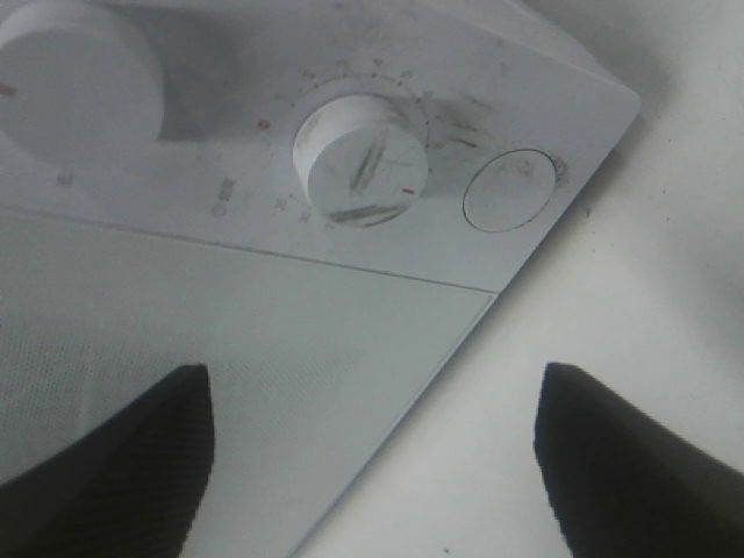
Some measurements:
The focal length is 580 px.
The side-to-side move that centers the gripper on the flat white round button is 5.1 cm to the right.
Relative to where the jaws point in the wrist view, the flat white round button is 2.1 cm up.
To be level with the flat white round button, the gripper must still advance 9.7 cm.
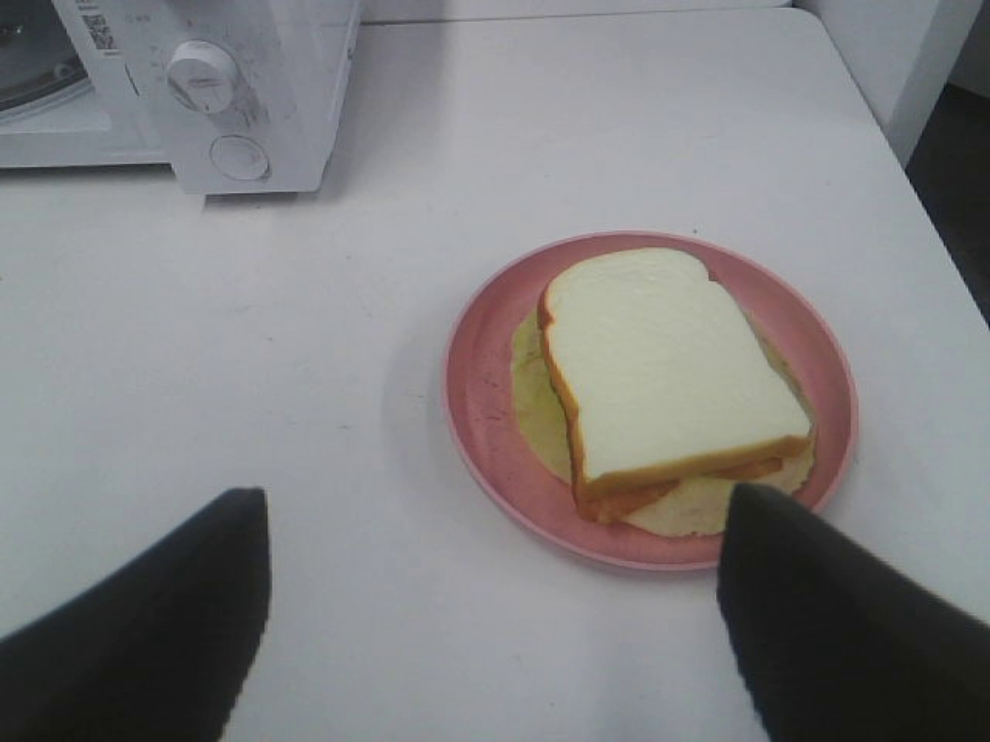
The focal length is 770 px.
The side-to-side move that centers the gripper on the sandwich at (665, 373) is 8.7 cm to the right.
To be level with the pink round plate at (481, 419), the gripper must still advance 26.9 cm.
